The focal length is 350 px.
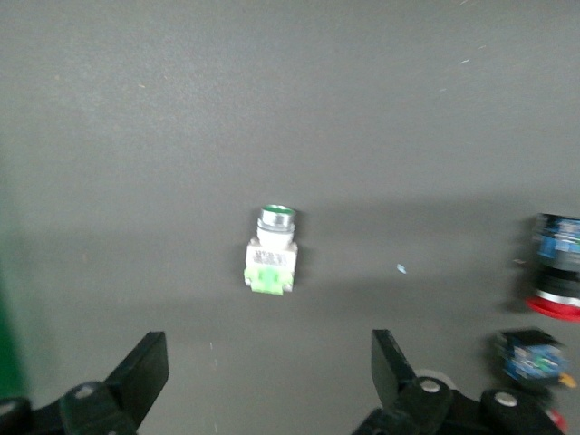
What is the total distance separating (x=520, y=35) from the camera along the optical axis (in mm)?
249

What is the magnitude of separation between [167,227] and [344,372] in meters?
0.200

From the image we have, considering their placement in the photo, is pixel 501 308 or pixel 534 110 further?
pixel 501 308

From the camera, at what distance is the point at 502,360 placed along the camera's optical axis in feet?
0.994

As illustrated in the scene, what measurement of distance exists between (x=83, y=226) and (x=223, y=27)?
0.639ft

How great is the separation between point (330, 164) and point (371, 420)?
211 millimetres

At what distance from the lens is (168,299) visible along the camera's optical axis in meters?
0.303

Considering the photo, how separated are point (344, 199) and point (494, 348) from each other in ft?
0.609

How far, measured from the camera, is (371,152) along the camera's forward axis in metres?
0.271

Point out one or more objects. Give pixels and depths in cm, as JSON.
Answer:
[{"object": "green-capped button", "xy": [270, 254], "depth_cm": 26.3}]

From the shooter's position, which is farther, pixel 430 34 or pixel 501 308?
pixel 501 308

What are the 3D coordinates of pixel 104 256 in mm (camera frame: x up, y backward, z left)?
(-30, -297, 160)

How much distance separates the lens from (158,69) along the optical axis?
0.863 feet

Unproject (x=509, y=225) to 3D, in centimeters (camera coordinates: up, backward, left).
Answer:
(-0.3, -27.8, -17.3)

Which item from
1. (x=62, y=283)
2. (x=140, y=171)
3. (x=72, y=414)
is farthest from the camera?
(x=62, y=283)

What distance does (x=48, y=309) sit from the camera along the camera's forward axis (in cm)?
30.9

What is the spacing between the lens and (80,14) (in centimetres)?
25.7

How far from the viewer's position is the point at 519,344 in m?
0.277
